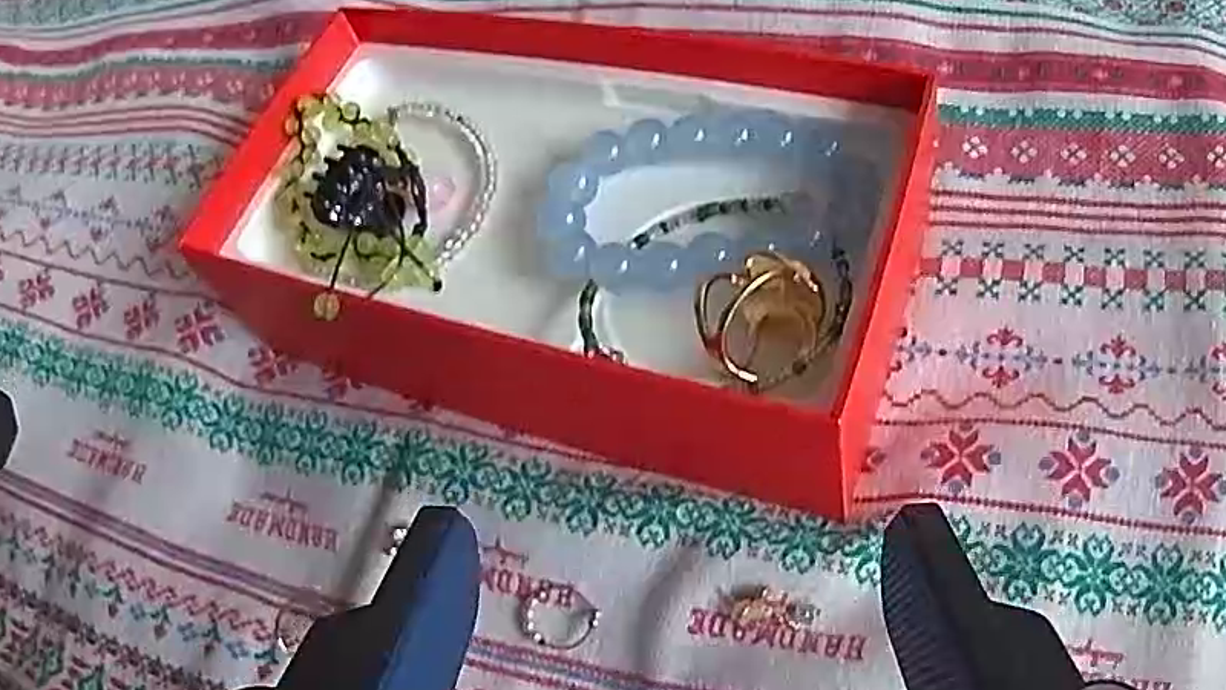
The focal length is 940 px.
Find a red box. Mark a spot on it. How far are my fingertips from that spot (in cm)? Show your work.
Where the fingertips would meet: at (695, 550), depth: about 12.9 cm
Red box: at (794, 454), depth: about 19.2 cm
Forward = object depth - fingertip depth = 19.2 - 12.9 = 6.3 cm
Right of the fingertips: about 2.1 cm
Down from the fingertips: about -0.3 cm
Total distance = sqrt(forward^2 + right^2 + down^2) = sqrt(6.3^2 + 2.1^2 + (-0.3)^2) = 6.6 cm
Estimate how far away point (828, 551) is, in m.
0.212
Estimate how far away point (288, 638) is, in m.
0.227
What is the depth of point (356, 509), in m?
0.242
